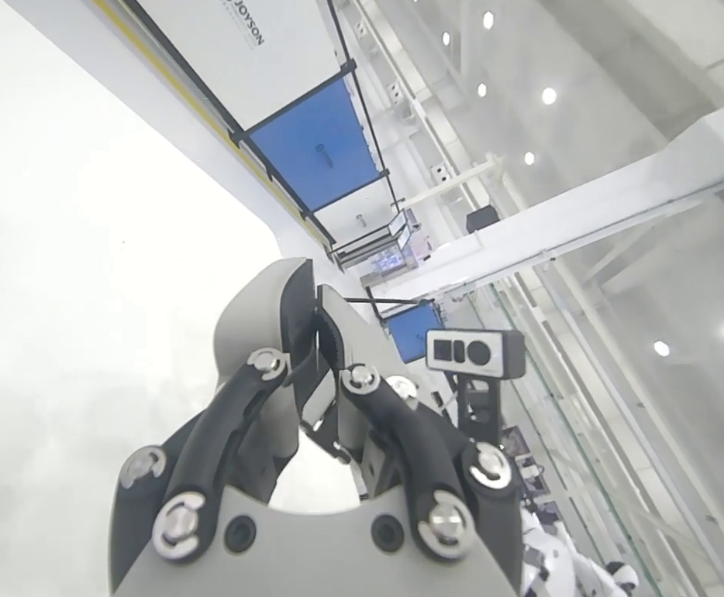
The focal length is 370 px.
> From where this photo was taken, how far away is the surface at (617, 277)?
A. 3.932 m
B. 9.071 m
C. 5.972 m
A
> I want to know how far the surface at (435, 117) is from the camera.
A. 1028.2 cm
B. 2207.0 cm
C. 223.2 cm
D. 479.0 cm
D
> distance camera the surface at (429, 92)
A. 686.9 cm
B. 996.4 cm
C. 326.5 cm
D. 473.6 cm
D
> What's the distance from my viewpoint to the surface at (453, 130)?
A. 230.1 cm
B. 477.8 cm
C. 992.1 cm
B
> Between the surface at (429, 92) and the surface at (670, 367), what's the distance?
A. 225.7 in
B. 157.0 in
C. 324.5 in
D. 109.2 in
B
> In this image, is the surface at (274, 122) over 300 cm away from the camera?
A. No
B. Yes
A
